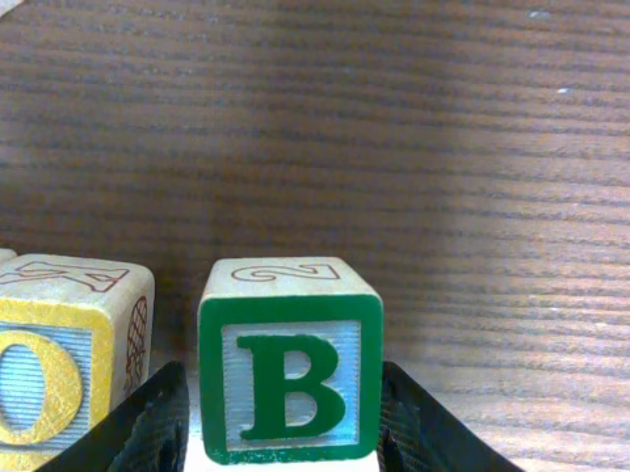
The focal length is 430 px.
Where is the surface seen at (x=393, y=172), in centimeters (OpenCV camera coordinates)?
(1.7, -1.4, 9.8)

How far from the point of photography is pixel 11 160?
0.279 feet

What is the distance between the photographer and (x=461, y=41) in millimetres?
96

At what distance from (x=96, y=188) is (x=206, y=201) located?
2.4 cm

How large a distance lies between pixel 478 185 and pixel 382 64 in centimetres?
3.5

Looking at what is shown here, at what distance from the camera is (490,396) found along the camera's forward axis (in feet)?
0.367

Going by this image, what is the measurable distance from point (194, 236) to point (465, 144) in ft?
0.212

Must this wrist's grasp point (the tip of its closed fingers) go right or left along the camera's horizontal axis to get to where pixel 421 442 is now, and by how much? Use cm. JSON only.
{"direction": "right", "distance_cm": 2.6}

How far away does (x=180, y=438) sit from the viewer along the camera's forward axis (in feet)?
0.279

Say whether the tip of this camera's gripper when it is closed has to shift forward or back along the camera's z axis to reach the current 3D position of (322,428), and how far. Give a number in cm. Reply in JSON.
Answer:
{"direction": "back", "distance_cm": 2.3}

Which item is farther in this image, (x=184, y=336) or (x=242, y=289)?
(x=184, y=336)

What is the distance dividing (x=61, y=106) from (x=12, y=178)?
19 millimetres

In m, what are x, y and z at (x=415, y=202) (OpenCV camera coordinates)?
(0.023, -0.008, 0.100)

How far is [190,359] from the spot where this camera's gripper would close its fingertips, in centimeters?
2.0

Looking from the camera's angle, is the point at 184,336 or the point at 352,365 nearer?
the point at 352,365

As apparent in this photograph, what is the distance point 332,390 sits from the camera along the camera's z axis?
0.234ft

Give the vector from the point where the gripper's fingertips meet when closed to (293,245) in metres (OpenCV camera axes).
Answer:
(0.005, -0.032, 0.003)

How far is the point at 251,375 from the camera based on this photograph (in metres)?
0.069

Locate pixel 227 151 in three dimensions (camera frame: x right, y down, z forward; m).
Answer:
(-0.019, -0.018, 0.092)

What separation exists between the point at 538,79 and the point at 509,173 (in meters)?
0.022

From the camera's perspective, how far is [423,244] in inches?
4.03

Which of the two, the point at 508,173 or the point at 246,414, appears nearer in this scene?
the point at 246,414

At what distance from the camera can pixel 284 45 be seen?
90mm

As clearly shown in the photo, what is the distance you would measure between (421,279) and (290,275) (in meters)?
0.038

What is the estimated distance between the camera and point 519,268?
107 millimetres
